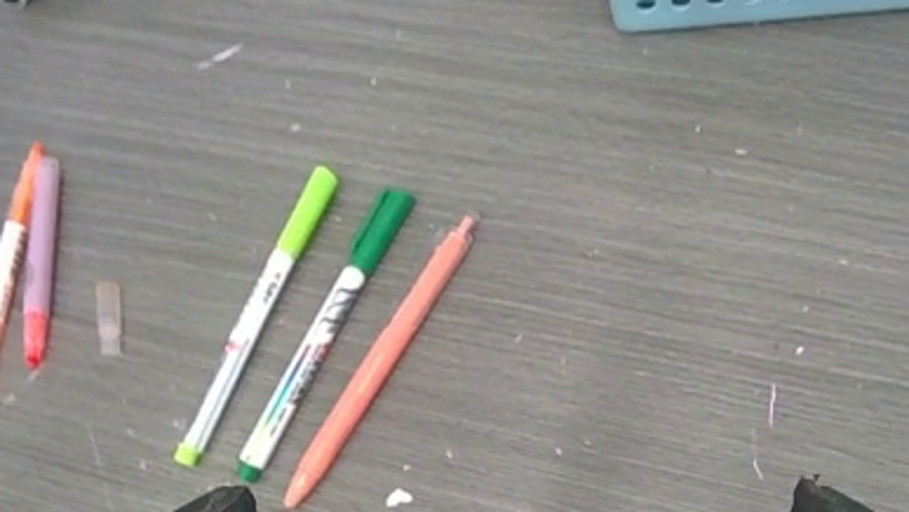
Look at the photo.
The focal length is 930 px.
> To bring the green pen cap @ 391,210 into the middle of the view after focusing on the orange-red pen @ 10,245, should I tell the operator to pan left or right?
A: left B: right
B
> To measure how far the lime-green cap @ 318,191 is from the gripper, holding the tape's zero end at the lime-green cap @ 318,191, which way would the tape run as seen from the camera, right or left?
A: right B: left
A
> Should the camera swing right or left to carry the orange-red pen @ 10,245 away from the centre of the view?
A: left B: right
B
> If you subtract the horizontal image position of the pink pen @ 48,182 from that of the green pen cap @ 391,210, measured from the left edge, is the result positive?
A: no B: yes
B
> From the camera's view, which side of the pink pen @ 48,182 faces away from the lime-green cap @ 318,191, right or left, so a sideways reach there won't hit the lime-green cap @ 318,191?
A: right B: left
B
